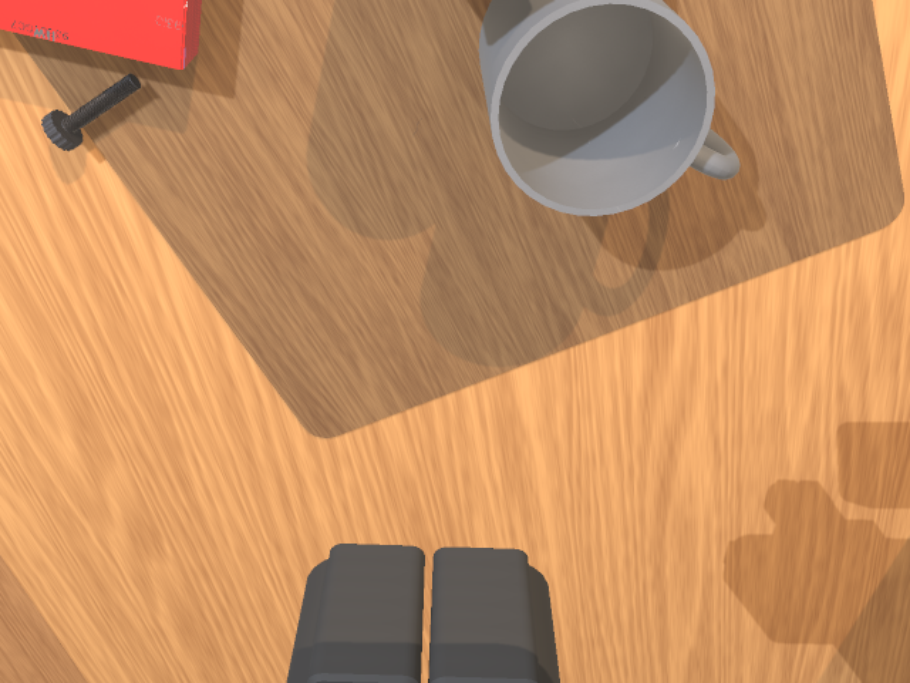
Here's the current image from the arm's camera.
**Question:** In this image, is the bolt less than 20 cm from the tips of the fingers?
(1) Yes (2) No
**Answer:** (2) No

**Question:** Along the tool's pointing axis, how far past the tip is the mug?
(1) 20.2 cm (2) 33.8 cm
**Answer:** (2) 33.8 cm

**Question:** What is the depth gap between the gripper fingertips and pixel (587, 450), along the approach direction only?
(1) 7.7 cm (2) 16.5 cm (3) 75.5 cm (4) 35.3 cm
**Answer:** (4) 35.3 cm

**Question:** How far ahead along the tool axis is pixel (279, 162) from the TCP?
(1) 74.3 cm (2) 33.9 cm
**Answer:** (2) 33.9 cm

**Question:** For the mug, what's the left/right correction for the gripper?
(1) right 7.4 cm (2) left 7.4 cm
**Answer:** (1) right 7.4 cm

